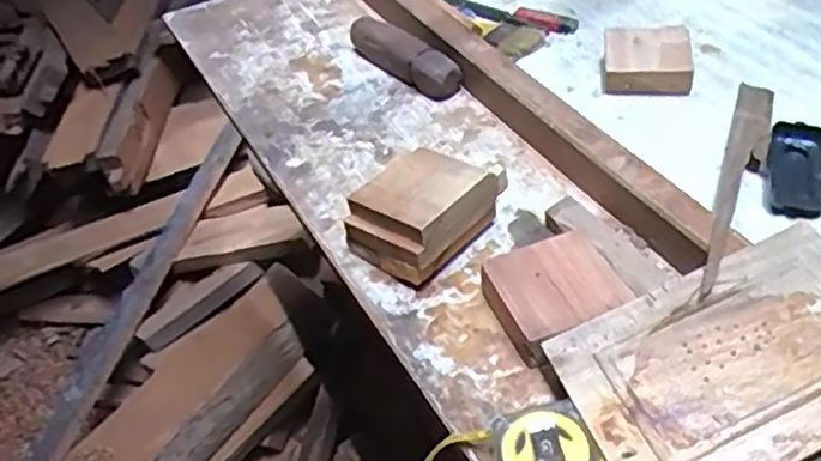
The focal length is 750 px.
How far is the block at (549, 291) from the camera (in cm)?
58.1
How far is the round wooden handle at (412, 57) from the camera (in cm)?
84.2
